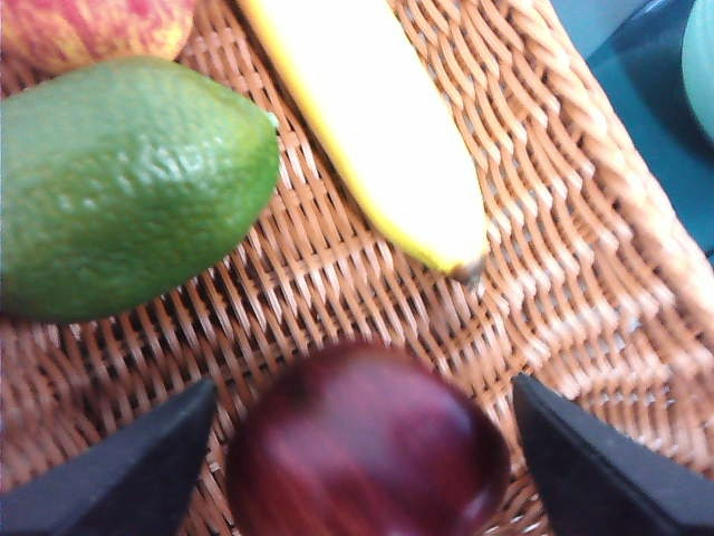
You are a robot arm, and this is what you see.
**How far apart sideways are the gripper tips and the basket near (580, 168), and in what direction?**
Right by 0.061 meters.

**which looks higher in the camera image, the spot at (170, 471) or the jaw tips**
The jaw tips.

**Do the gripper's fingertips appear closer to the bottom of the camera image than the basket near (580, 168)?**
Yes.

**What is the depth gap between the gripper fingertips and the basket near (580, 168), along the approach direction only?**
0.042 meters.

